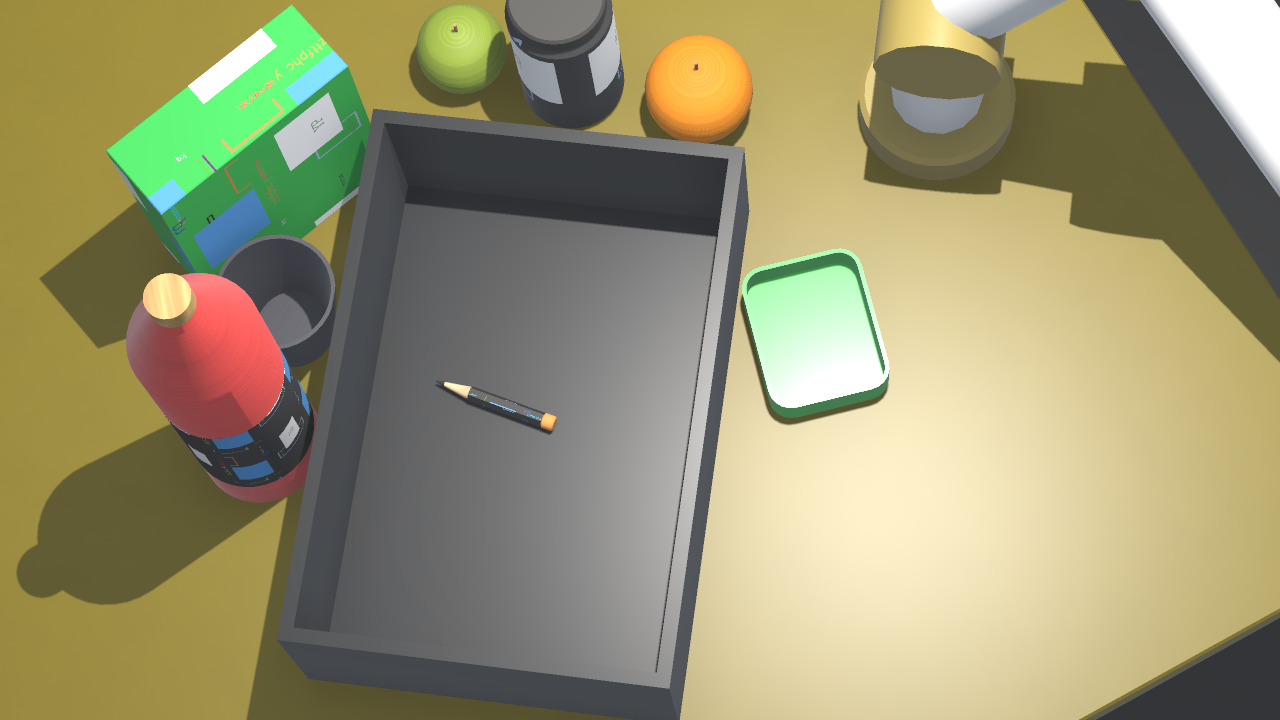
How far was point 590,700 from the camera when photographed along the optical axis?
194.2 cm

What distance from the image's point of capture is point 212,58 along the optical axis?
2.16 metres

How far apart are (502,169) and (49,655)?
1.532 feet

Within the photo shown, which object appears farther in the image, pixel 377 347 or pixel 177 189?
pixel 377 347

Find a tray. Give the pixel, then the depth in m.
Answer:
[815, 333], 2.062 m

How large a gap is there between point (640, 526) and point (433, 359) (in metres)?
0.20

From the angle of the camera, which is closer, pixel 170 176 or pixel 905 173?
pixel 170 176

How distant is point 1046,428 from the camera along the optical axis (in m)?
2.03

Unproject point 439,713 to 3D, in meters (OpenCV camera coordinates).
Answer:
(-0.138, 0.244, 1.995)

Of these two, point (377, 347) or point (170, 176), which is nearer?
point (170, 176)

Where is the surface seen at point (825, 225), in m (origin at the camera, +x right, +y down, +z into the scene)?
(0.134, -0.097, 2.090)

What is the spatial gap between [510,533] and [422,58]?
0.35 meters

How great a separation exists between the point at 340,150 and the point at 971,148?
0.45m

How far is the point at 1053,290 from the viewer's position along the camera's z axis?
206.4cm

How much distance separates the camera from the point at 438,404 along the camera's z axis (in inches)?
81.23

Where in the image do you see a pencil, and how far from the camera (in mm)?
(503, 405), 2049 mm

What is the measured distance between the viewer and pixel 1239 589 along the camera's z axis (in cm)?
198.6

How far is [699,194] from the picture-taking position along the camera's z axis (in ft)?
6.74

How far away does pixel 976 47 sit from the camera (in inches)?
74.94
